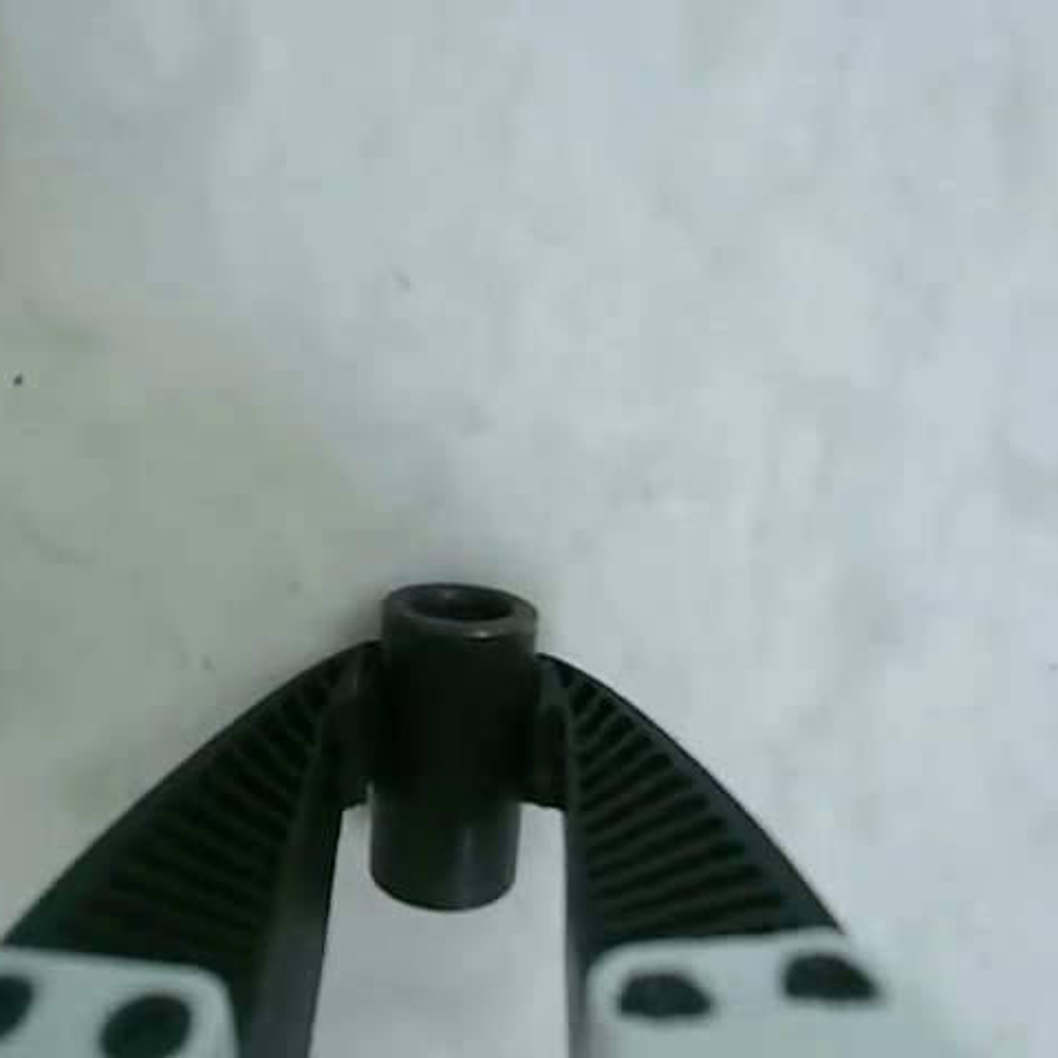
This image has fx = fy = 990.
Can u tell how long the held sleeve located at column 457, row 752 is
A: 3.8 centimeters
B: 2.0 centimeters
Answer: A
Does the held sleeve located at column 457, row 752 surpass 0.78 centimeters in width?
A: No
B: Yes
Answer: B
Depth estimate for the held sleeve located at column 457, row 752, please.
A: 7.2 centimeters
B: 26.9 centimeters
C: 17.3 centimeters
D: 11.2 centimeters
Answer: D
